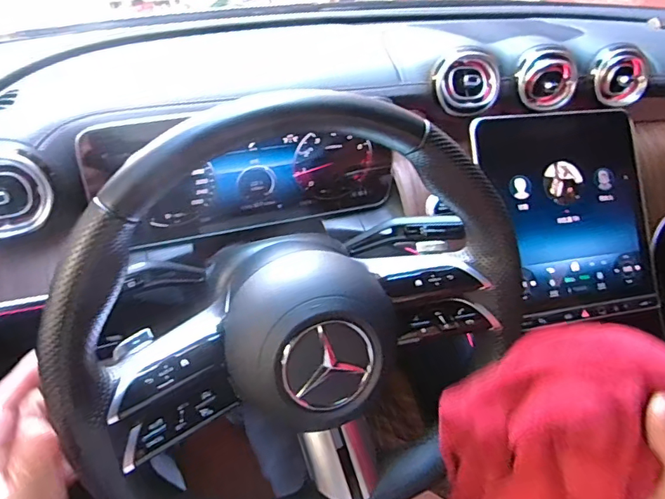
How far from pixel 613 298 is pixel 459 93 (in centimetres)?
34.9

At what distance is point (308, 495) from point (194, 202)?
316 mm

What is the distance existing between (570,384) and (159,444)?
27.8 centimetres

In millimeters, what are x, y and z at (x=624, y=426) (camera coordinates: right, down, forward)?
(154, 93, 255)

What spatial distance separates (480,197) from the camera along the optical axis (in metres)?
0.369

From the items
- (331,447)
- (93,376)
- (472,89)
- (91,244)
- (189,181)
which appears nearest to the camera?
(91,244)

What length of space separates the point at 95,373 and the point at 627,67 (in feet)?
2.455

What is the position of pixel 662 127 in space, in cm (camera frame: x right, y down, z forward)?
(53.4, -19.8, 74.7)

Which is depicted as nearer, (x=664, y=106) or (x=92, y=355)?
(x=92, y=355)

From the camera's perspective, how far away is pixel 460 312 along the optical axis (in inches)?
16.21

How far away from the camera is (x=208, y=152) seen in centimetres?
32.2

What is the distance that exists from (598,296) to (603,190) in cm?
14.3

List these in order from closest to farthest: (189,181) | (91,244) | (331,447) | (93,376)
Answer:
(91,244) → (93,376) → (331,447) → (189,181)

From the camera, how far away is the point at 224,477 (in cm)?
79.4

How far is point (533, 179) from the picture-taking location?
62.1 centimetres

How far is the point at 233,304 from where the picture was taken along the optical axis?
378 millimetres

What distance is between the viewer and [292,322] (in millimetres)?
348

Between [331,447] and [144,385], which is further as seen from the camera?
[331,447]

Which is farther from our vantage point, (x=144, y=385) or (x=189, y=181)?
(x=189, y=181)

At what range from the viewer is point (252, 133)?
0.333m

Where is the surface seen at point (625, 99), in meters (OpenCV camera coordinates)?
(0.420, -0.215, 0.659)

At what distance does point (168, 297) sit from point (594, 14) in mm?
943

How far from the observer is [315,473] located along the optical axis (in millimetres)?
422
